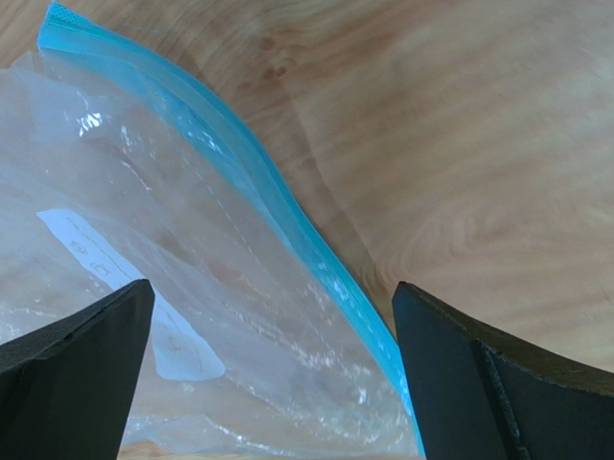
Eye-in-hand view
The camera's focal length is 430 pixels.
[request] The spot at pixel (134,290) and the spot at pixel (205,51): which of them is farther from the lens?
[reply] the spot at pixel (205,51)
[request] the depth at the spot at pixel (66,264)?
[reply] approximately 23.4 centimetres
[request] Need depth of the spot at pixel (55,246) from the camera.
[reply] approximately 22.9 centimetres
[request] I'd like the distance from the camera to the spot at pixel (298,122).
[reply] approximately 17.5 centimetres
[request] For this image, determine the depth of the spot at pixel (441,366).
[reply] approximately 10.8 centimetres
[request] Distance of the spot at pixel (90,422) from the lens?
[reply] approximately 9.5 centimetres
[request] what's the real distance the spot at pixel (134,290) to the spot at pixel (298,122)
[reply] approximately 9.3 centimetres
